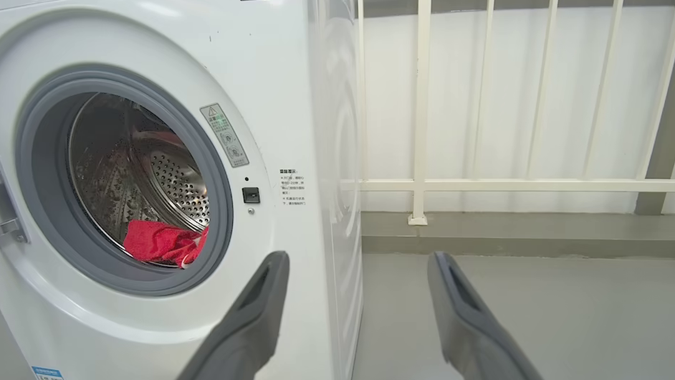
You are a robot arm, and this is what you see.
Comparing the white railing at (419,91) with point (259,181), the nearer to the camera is point (259,181).
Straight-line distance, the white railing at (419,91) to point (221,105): 100 centimetres.
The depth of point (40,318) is 58 centimetres.
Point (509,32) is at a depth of 127 centimetres.
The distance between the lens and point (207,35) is 41 centimetres.
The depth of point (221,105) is 45 centimetres.
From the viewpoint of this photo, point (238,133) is 45 centimetres away.
